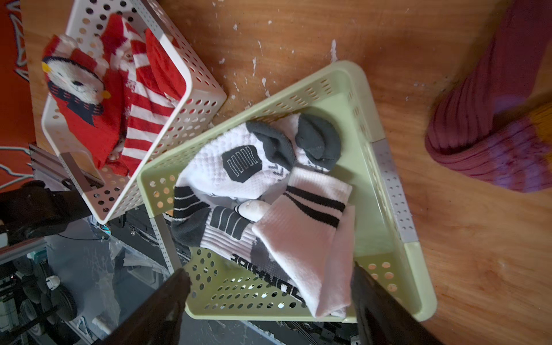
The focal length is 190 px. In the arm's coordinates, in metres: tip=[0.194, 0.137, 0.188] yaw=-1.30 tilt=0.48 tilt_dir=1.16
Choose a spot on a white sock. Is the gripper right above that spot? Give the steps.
White sock: at (297, 225)
Going straight down, the gripper lands at: (317, 195)
Error right in the image ≈ -0.012 m
Error up in the image ≈ -0.020 m
Image right, in the arm's axes = (cos(yaw), sin(yaw)) = (cos(-1.30), sin(-1.30)) = (0.267, -0.964)
Image up, in the arm's axes = (-sin(yaw), cos(yaw)) = (0.964, 0.267)
Move = error right × image right + error up × image up = -0.012 × (0.267, -0.964) + (-0.020) × (0.964, 0.267) = (-0.022, 0.006) m
New position = tip + move = (0.194, 0.137) + (-0.022, 0.006) = (0.172, 0.143) m
Length of the move = √((-0.022)² + 0.006²) = 0.023 m
Lined up (within 0.02 m)? 0.023 ≥ 0.02, so no
